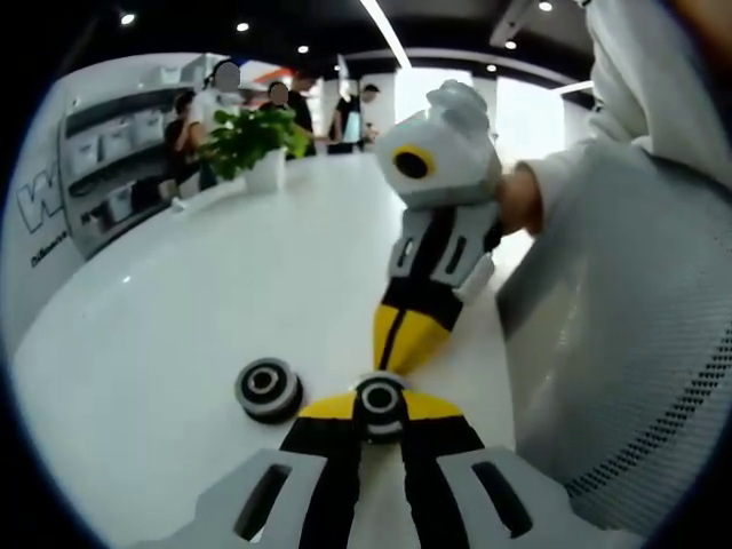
checking depth order, the wheel at column 380, row 402 or the potted plant at column 252, row 144 nearer the camera?
The closer one is the wheel.
Judge whether the spot at pixel column 479, row 252 lies more than 20 centimeters away from the camera. Return a boolean.
False
How far does the spot at pixel column 479, row 252 sit from the potted plant at column 252, row 144? Round it.
70 centimeters or so.
Estimate how far from the lens the spot at pixel column 411, row 260 is. Round it.
Depth: 17 centimeters.
i need the depth for the spot at pixel column 356, row 400
Round it.
I'd say 11 centimeters.
camera distance: the spot at pixel column 571, row 241 less than the spot at pixel column 375, row 82? Return a boolean.
True
Tell me which of the spot at pixel column 316, row 206 and the spot at pixel column 336, row 235 is more distant from the lens.
That's the spot at pixel column 316, row 206.
